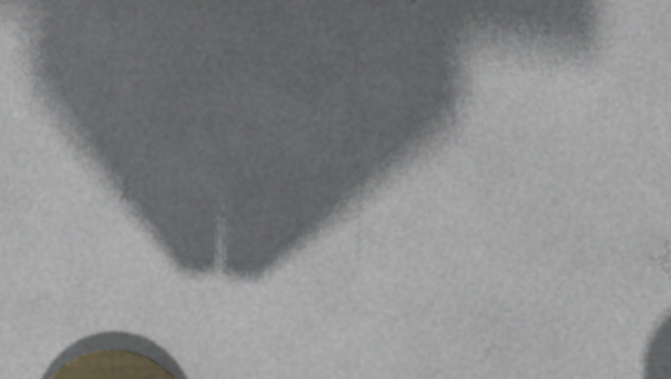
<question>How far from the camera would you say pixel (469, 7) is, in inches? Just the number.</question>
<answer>6.1</answer>
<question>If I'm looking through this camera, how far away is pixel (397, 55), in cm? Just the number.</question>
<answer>15.2</answer>
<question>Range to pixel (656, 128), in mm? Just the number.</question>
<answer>153</answer>
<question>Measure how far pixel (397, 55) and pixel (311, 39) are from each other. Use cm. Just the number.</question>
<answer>1.4</answer>
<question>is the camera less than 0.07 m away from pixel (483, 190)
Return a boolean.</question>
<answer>False</answer>
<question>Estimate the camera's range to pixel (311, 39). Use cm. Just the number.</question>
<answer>15.2</answer>
